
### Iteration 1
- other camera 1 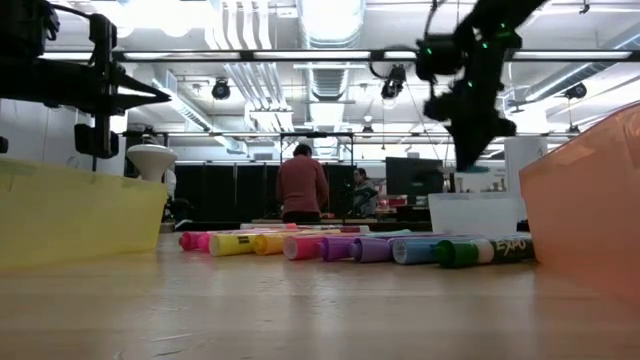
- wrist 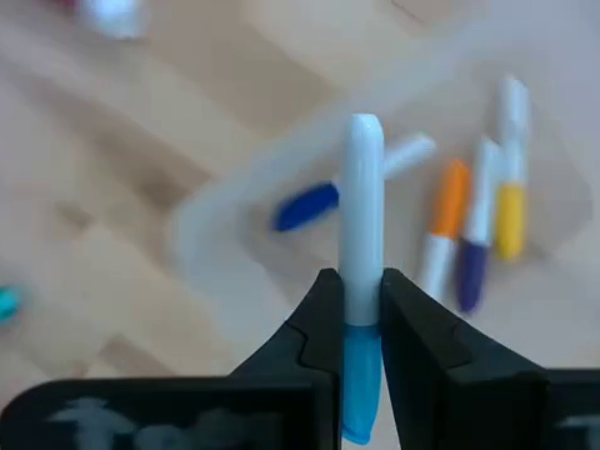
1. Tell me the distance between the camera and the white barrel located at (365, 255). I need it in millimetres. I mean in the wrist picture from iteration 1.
101

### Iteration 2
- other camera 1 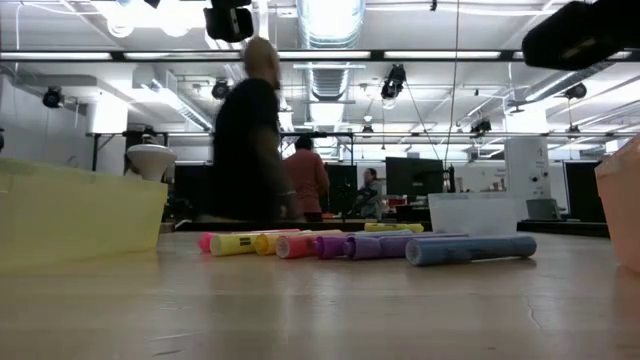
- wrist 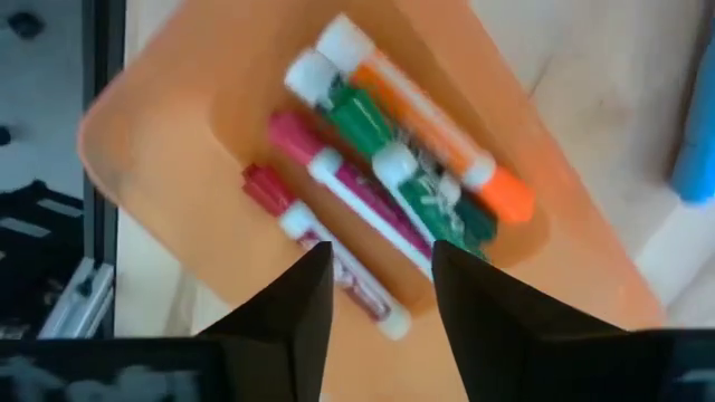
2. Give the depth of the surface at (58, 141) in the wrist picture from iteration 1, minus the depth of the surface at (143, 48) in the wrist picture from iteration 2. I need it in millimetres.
55
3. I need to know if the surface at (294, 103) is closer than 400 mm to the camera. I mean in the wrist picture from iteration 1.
yes
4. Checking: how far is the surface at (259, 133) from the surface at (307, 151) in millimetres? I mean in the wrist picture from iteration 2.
33
